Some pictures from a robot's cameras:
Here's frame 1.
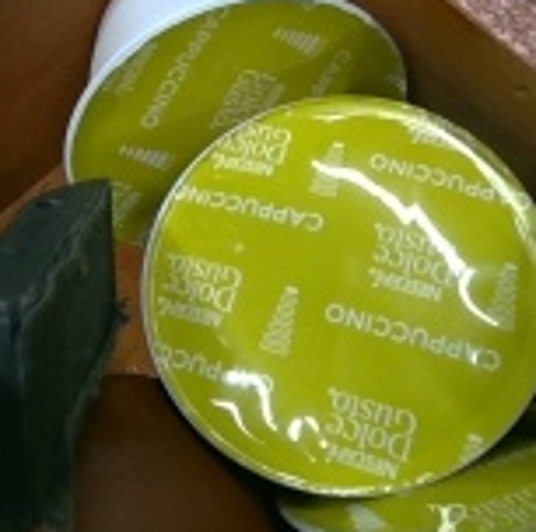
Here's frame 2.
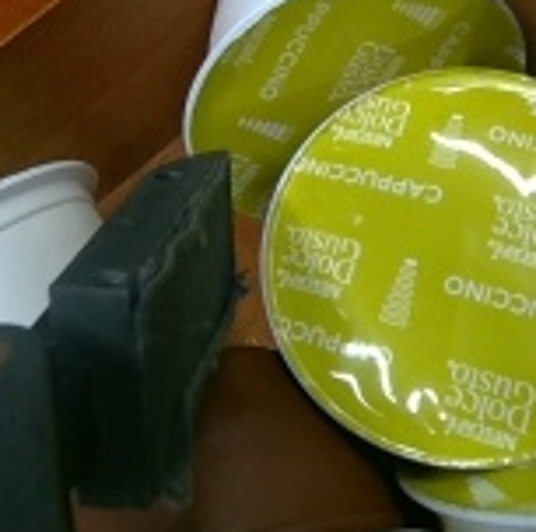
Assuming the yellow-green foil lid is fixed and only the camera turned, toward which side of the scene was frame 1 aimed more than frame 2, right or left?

right

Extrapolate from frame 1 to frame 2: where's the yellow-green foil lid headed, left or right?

right

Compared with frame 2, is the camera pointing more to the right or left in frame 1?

right

